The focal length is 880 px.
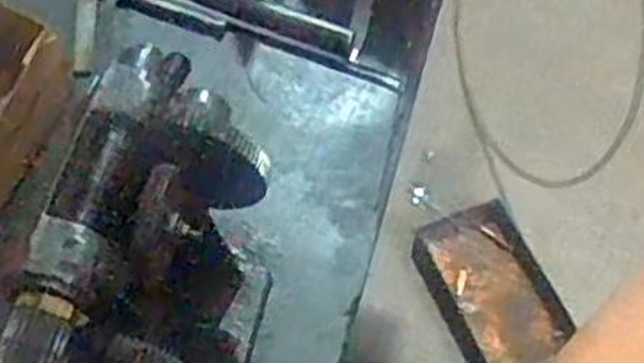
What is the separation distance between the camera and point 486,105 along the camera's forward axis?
1245mm

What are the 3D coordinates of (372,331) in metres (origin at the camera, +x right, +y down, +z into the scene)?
(0.062, 0.185, 1.081)

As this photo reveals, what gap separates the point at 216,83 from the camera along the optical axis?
0.552 meters

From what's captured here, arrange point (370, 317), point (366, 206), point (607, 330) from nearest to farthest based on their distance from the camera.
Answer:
point (607, 330) → point (366, 206) → point (370, 317)

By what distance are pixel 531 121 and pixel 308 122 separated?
30.60 inches

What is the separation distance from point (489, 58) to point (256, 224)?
76.4 centimetres

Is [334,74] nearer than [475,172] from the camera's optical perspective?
Yes

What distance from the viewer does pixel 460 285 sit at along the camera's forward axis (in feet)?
3.667

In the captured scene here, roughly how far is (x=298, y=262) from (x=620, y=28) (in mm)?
787

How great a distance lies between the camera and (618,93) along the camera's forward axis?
120.2 cm

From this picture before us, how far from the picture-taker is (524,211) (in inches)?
45.62

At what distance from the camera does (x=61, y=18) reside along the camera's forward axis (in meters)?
0.578

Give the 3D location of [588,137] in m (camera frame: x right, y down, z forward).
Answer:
(0.387, -0.064, 1.255)

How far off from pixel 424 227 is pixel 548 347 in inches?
8.87

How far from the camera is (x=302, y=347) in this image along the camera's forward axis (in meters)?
0.475

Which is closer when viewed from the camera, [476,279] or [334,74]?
[334,74]

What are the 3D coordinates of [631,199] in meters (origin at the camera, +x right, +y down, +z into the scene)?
(0.403, 0.024, 1.121)

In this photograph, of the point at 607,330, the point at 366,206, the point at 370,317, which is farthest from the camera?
the point at 370,317

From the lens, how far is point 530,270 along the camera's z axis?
1128mm

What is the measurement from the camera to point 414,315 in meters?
1.096

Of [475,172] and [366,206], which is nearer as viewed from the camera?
[366,206]

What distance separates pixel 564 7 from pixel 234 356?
2.648 ft

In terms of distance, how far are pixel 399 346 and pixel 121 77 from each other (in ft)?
2.630
